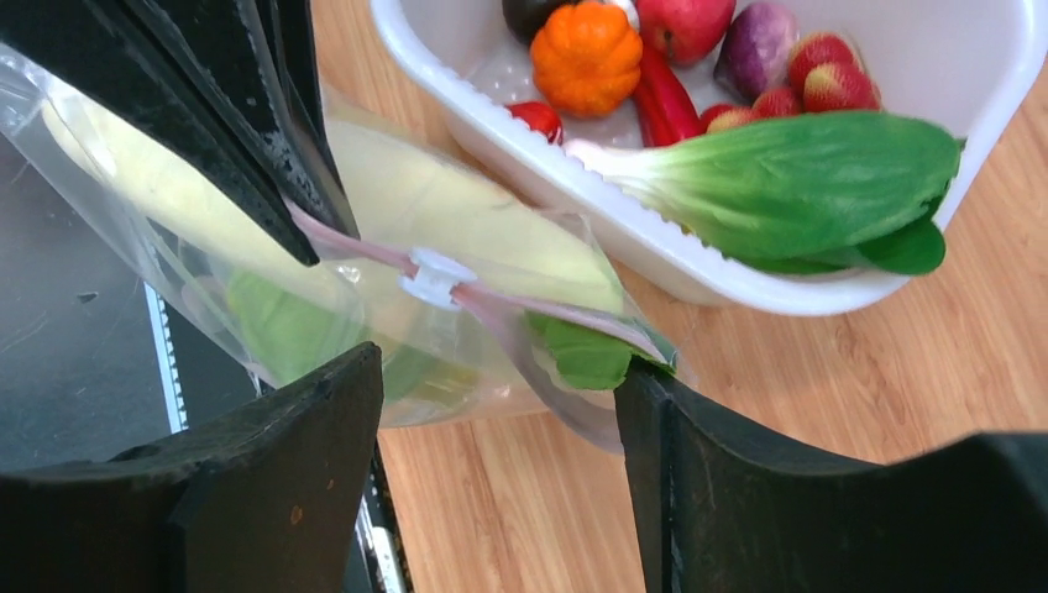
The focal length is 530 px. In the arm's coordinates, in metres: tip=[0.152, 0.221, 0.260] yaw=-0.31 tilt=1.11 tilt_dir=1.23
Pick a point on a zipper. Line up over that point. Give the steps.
Zipper: pixel (352, 250)
Spot straight below the gripper: (493, 395)
Error right in the image: about -0.033 m
Error up in the image: about 0.022 m
Image right, in the arm's axes = (cos(yaw), sin(yaw)) = (cos(-0.31), sin(-0.31)) = (0.952, -0.305)
Image up, in the arm's axes = (-sin(yaw), cos(yaw)) = (0.305, 0.952)
Move = error right * image right + error up * image up = -0.033 * (0.952, -0.305) + 0.022 * (0.305, 0.952) = (-0.025, 0.031) m
Target = tip + move = (0.152, 0.221) + (-0.025, 0.031) = (0.127, 0.252) m
Distance to move = sqrt((-0.025)^2 + 0.031^2) = 0.040 m
Lined up before the move (within 0.02 m)? 0.040 >= 0.02, so no
